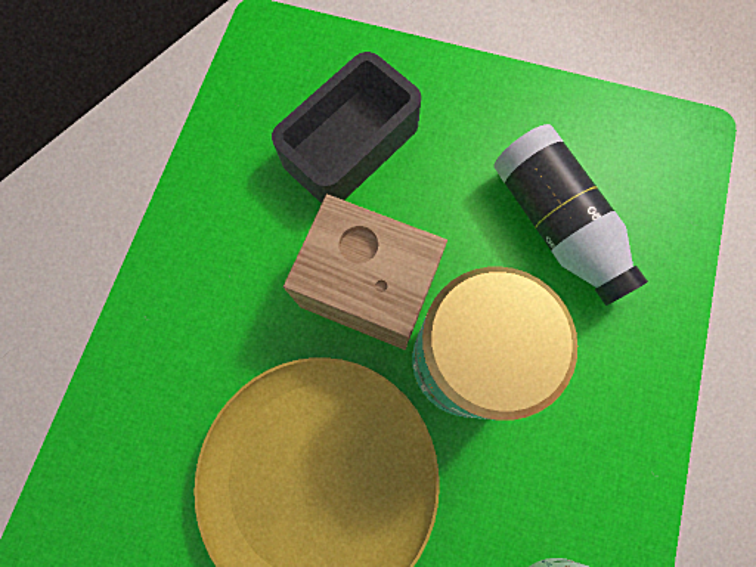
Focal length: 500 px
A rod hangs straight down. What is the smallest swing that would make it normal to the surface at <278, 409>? 0°
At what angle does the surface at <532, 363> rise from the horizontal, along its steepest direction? 0°
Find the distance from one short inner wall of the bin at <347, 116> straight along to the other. 8.7 centimeters
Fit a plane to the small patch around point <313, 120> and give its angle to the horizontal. 89°
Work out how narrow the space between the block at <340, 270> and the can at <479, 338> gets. 0.4 centimeters
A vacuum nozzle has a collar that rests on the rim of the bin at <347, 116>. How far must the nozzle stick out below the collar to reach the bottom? 2.8 centimeters
